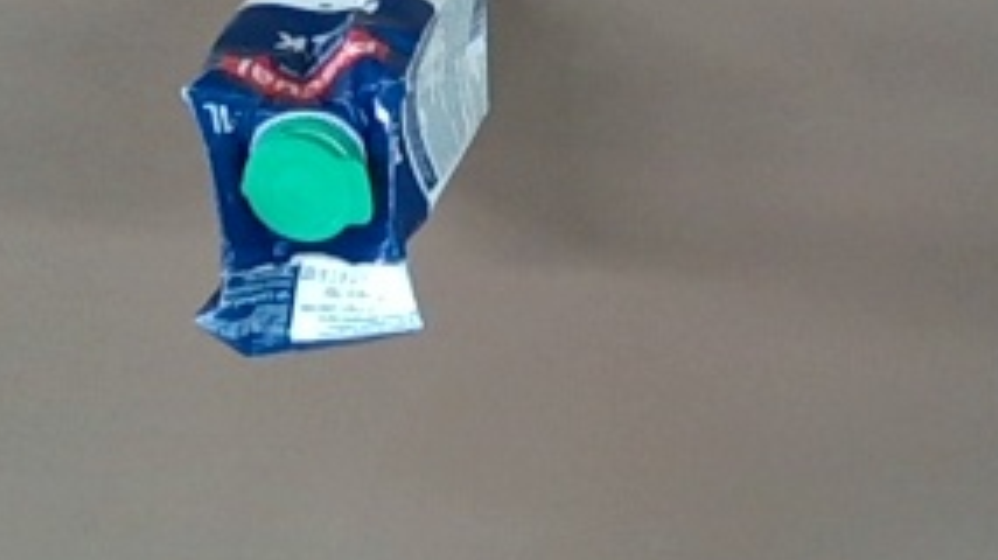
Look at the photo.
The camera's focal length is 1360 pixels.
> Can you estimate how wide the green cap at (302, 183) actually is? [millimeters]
About 34 mm.
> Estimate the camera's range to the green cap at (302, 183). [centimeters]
About 35.1 cm.
